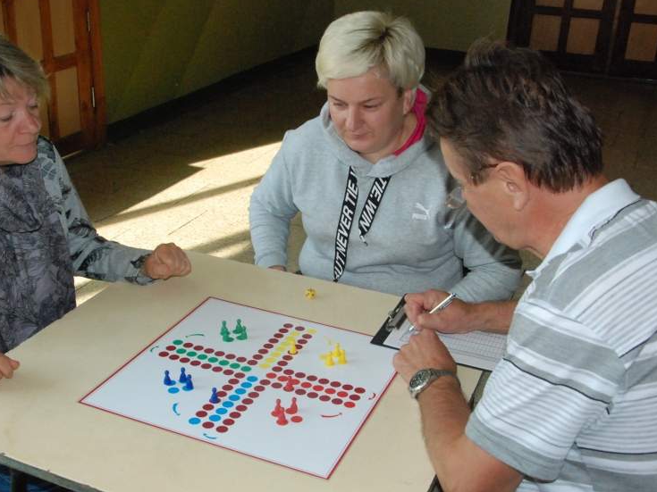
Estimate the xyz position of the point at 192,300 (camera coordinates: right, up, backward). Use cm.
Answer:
(-30, -12, -172)

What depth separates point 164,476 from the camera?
118 cm

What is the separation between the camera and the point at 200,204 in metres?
4.39

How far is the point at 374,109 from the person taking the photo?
1845mm

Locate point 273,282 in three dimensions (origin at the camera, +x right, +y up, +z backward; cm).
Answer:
(-13, -8, -182)

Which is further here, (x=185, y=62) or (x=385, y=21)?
(x=185, y=62)

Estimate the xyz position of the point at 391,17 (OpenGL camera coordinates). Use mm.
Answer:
(146, 535, -1870)

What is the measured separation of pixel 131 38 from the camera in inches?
213

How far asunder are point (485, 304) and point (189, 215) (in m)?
2.80

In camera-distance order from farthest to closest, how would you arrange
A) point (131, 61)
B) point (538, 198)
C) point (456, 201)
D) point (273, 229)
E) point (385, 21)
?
point (131, 61) > point (273, 229) > point (385, 21) > point (456, 201) > point (538, 198)

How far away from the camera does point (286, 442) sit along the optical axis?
1261 mm

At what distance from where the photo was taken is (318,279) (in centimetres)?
189

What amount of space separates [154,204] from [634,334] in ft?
11.9

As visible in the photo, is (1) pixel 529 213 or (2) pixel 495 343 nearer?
(1) pixel 529 213

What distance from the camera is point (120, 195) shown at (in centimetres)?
446

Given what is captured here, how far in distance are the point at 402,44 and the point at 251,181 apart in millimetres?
3100

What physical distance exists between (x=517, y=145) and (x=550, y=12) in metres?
7.38

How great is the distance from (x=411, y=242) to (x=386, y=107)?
12.9 inches

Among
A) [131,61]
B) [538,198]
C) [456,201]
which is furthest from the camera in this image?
[131,61]

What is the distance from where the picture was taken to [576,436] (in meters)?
1.03

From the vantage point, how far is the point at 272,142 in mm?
5694

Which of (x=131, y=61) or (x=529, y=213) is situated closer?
(x=529, y=213)

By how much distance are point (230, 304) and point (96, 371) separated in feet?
1.18
